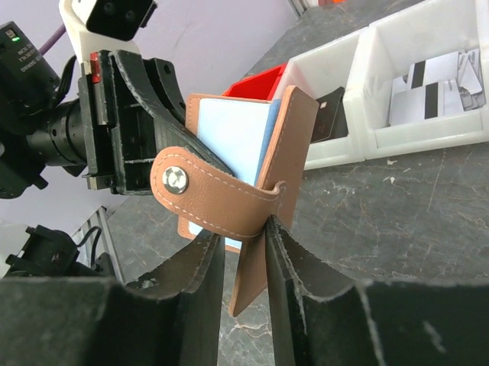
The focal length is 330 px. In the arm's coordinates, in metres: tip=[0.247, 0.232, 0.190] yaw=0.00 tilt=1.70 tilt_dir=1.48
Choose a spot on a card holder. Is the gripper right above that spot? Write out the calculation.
Card holder: at (230, 206)
Going straight down, the gripper lands at: (379, 354)
Error right in the picture ≈ 0.010 m (as if seen from straight overhead; perspective puts the point's pixel left of the landing spot)
Error up in the picture ≈ -0.016 m (as if seen from straight overhead; perspective puts the point's pixel above the landing spot)
Picture right, in the arm's axes = (cos(yaw), sin(yaw)) = (cos(0.00), sin(0.00)) = (1.000, 0.000)
Picture up, in the arm's axes = (-sin(yaw), cos(yaw)) = (0.000, 1.000)
Move = error right × picture right + error up × picture up = 0.010 × (1.000, 0.000) + (-0.016) × (0.000, 1.000) = (0.010, -0.016) m
Goal = tip + move = (0.247, 0.232) + (0.010, -0.016) = (0.257, 0.216) m
Distance to move = √(0.010² + (-0.016)²) = 0.019 m
Lined up (within 0.02 m)? 0.019 < 0.02, so yes
